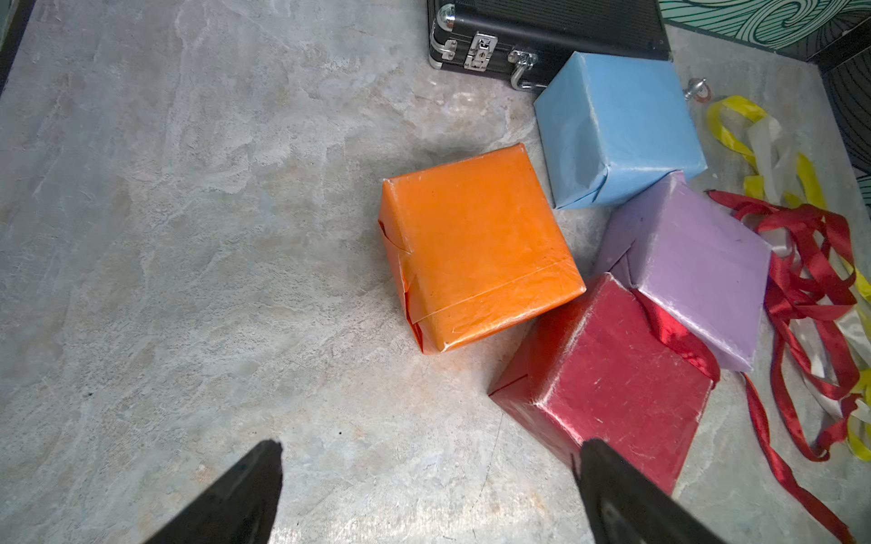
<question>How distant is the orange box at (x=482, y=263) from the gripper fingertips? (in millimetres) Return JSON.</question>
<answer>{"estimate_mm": 157}</answer>
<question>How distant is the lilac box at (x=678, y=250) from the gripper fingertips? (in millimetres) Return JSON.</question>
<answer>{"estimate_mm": 306}</answer>
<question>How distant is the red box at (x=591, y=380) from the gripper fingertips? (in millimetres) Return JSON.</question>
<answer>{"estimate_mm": 192}</answer>
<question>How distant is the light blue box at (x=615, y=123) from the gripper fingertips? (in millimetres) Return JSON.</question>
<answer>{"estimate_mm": 336}</answer>
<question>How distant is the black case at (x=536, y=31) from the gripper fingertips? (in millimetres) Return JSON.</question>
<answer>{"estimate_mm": 395}</answer>
